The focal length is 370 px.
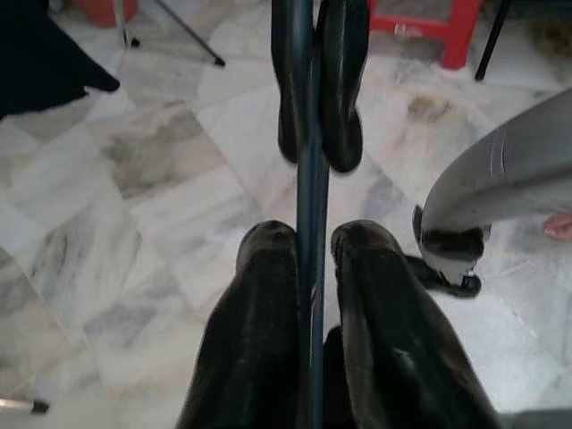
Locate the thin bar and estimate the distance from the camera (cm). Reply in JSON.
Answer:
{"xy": [310, 179], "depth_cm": 10.7}

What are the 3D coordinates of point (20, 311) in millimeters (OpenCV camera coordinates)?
(-732, 264, 985)

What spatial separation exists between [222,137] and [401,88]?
0.539 m

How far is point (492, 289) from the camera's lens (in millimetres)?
828

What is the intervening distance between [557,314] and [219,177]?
2.864 ft

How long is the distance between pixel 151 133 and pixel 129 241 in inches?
13.77

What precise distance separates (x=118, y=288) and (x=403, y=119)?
89.5 cm

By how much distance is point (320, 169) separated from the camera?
0.107 meters

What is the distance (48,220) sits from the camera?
1.076 meters

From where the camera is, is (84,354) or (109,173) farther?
(109,173)

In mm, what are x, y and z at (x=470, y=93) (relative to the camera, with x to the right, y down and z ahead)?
(500, -335, 1012)

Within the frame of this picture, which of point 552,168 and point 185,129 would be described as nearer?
point 552,168

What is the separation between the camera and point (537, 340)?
776 mm

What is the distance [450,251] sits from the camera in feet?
1.460

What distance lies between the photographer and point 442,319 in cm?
6.6

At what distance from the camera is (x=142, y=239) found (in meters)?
0.998

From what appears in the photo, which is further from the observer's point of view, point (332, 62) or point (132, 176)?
point (132, 176)

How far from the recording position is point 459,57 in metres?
1.016
